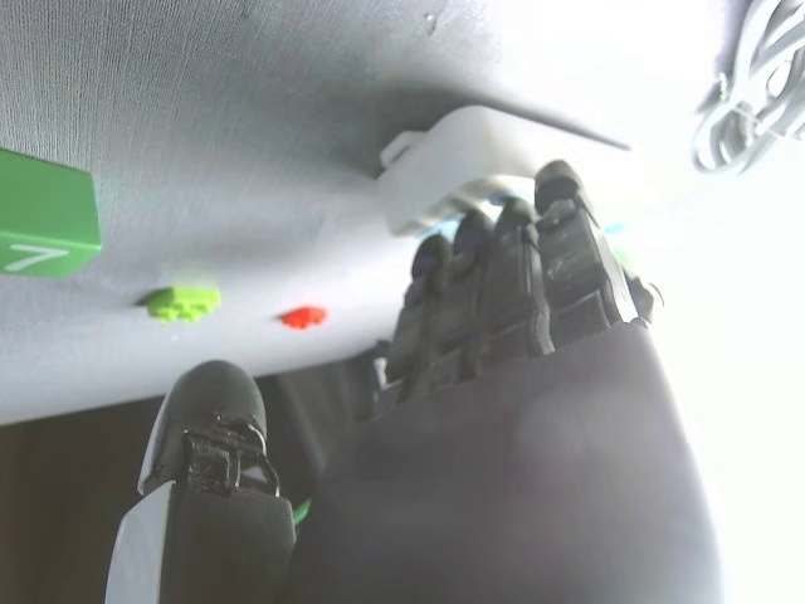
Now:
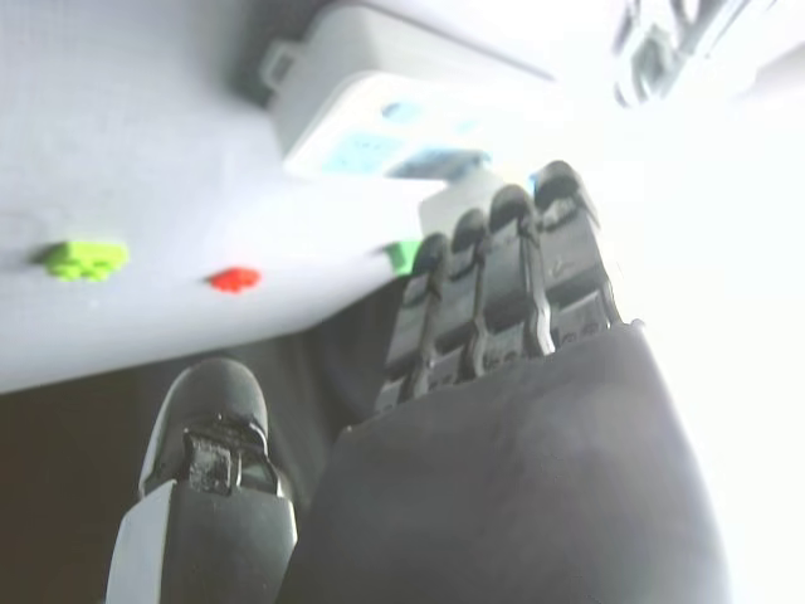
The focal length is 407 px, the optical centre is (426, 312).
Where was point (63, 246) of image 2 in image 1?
[168, 291]
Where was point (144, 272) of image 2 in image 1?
[227, 311]
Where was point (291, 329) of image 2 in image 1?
[337, 357]
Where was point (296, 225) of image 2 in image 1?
[368, 271]
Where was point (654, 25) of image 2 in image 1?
[741, 103]
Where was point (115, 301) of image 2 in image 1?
[194, 335]
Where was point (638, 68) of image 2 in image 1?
[718, 137]
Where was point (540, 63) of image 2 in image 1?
[624, 134]
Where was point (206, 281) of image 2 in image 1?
[278, 318]
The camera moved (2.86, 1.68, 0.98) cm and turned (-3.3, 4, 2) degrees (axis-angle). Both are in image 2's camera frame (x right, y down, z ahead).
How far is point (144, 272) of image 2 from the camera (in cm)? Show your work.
Same point in image 1: (227, 311)
Lens distortion: small
With the camera's turn undone = (227, 311) rotated by (3.3, -4, -2) degrees = (190, 295)
Parallax in x = 190 − 144 = 46 px
Pixels from centre = 190 − 426 = -236 px
Depth = (focal length × move right − pixels from centre × move ahead) ÷ parallax = (407 × 2.86 − (-236) × 0.98) ÷ 46 = (1164.02 − (-231.28)) ÷ 46 = 1395.3 ÷ 46 = 30.3 cm
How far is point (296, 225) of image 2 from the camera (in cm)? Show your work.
Same point in image 1: (368, 271)
Lens distortion: small
With the camera's turn undone = (368, 271) rotated by (3.3, -4, -2) degrees = (336, 249)
Parallax in x = 336 − 296 = 40 px
Pixels from centre = 336 − 426 = -90 px
Depth = (focal length × move right − pixels from centre × move ahead) ÷ parallax = (407 × 2.86 − (-90) × 0.98) ÷ 40 = (1164.02 − (-88.2)) ÷ 40 = 1252.22 ÷ 40 = 31.3 cm
